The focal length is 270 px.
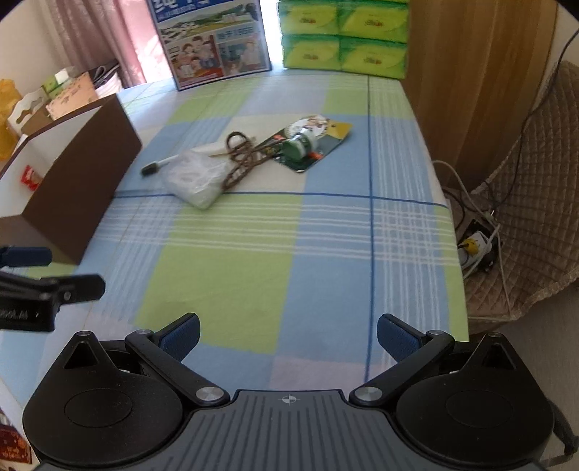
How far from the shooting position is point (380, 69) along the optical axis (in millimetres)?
429

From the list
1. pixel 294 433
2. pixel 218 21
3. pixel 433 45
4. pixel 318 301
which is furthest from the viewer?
pixel 433 45

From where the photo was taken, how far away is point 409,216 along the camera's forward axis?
270mm

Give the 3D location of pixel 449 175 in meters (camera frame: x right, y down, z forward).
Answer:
(0.473, -0.219, 0.681)

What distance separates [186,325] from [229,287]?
5.55 inches

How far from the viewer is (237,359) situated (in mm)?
212

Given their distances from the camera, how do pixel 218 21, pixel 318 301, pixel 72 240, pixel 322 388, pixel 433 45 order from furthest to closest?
pixel 433 45 > pixel 218 21 > pixel 72 240 > pixel 318 301 > pixel 322 388

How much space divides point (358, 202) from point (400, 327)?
199mm

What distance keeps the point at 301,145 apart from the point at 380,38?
0.32m

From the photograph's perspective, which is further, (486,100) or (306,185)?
(486,100)

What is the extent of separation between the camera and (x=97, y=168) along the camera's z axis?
0.30 meters

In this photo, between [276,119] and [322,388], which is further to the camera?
[276,119]

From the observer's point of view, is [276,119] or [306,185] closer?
[306,185]

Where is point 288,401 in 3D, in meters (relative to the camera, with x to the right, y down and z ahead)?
(0.000, 0.035, 0.055)

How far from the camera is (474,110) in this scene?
54.8 cm

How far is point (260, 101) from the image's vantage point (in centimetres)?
42.9

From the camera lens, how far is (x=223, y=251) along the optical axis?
0.894 feet

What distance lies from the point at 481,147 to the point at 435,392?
0.88m

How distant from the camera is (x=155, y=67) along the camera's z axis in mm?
1239

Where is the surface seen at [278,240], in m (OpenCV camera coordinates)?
(-0.011, -0.010, 0.272)

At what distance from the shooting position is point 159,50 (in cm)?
115.7

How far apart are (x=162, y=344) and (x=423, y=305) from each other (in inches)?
8.33

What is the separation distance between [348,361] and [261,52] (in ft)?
1.93
